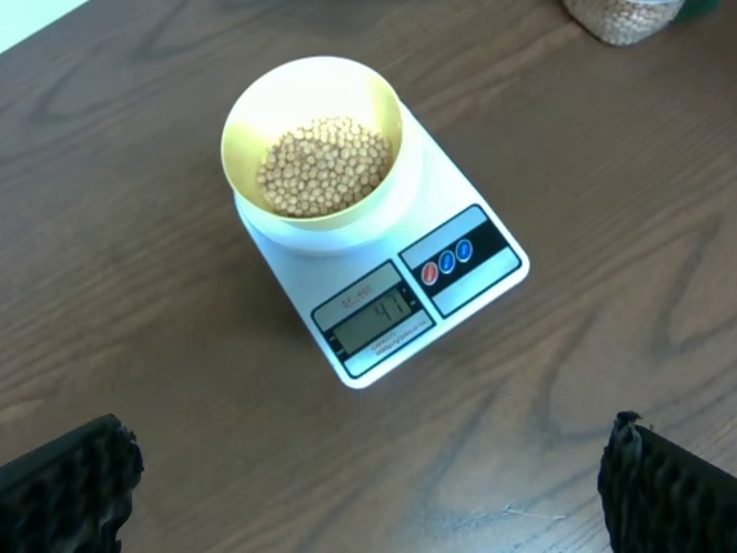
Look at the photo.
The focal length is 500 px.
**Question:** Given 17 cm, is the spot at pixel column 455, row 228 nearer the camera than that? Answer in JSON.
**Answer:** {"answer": false}

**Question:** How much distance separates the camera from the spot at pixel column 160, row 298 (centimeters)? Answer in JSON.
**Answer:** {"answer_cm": 38}

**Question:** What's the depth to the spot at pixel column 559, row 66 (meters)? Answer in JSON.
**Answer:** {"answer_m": 0.41}

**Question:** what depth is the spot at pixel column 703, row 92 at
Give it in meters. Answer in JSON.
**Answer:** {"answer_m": 0.38}

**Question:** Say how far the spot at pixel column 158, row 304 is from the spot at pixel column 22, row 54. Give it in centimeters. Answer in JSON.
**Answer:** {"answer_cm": 32}

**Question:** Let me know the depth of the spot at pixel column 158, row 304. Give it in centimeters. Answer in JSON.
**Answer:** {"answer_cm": 38}

